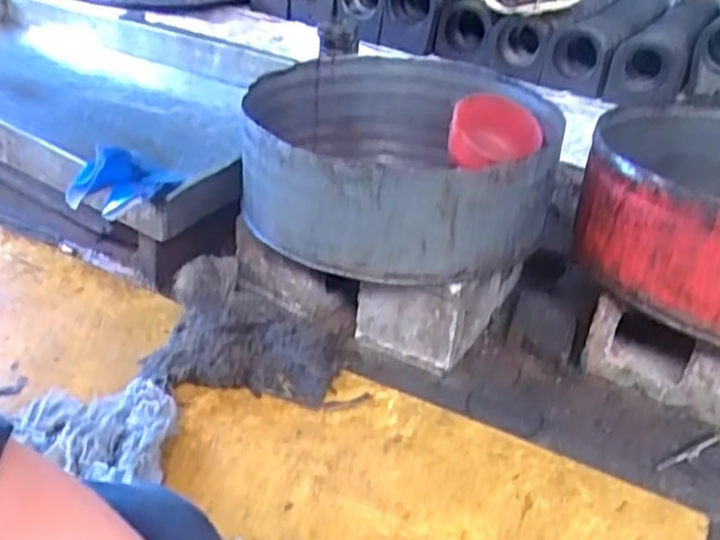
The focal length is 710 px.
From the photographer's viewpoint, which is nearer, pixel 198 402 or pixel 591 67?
pixel 198 402

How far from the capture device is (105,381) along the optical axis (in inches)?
46.93

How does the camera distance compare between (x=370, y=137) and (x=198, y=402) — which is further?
(x=370, y=137)

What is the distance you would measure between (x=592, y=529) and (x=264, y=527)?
432 mm

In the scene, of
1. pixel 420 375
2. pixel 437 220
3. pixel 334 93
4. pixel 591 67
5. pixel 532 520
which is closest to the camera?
pixel 532 520

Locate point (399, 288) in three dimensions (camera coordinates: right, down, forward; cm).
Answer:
(6.3, 3.0, 112.3)

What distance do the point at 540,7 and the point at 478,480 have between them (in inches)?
77.08

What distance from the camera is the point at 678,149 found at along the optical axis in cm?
128.6

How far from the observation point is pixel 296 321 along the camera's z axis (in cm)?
124.8

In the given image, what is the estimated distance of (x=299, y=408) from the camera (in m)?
1.108

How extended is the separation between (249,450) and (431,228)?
0.416 metres

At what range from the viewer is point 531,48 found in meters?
2.408

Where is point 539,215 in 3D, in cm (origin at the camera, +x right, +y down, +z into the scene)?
(28.5, -8.7, 113.5)

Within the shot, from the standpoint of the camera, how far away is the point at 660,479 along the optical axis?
3.369 feet

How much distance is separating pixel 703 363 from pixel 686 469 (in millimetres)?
169

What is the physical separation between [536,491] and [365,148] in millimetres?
844

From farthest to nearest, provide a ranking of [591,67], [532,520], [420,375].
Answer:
1. [591,67]
2. [420,375]
3. [532,520]

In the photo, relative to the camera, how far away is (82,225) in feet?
4.828

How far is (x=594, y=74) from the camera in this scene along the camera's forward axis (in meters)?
2.397

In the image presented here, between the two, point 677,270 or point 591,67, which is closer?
point 677,270

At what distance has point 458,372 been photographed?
1202mm

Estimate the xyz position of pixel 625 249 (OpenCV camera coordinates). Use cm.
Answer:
(40.2, -3.1, 107.9)

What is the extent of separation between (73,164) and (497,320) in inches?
33.63
